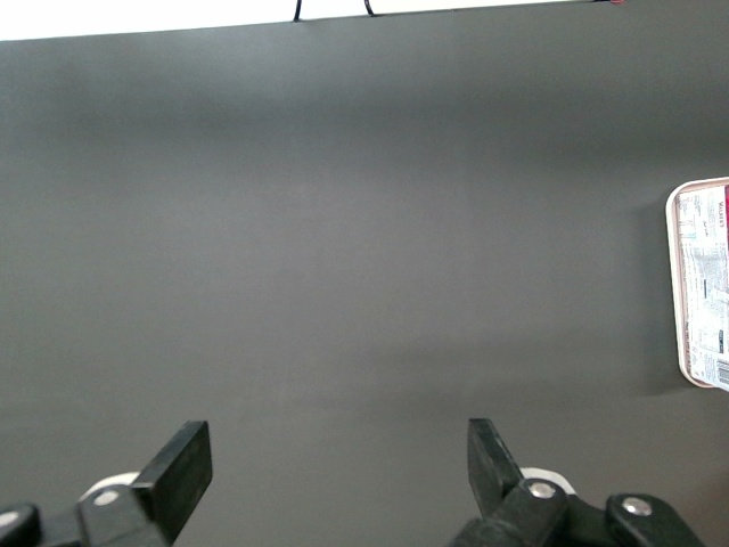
(1) Work out how far the point at column 554, row 244 is from the camera's viewpoint. (Unit: centimeters)
Solution: 56.4 centimetres
(2) Give the depth of the point at column 128, row 197 relative to the camera. (Unit: centimeters)
Solution: 56.7 centimetres
(3) Depth estimate for the point at column 670, row 194, please. (Unit: centimeters)
Solution: 55.5 centimetres
(4) How far is the point at column 605, row 168 from where the picture was taken? (Unit: centimeters)
Solution: 55.7 centimetres
(5) Range to the point at column 445, row 358? (Unit: centimeters)
Solution: 57.5 centimetres
(6) what is distance between the point at column 670, row 194 and the point at column 605, row 168
(Unit: centimeters)
Solution: 8.8 centimetres
(7) In the actual world, the point at column 128, row 197 is how far from the point at column 582, row 47? (Unit: centimeters)
Solution: 61.0 centimetres
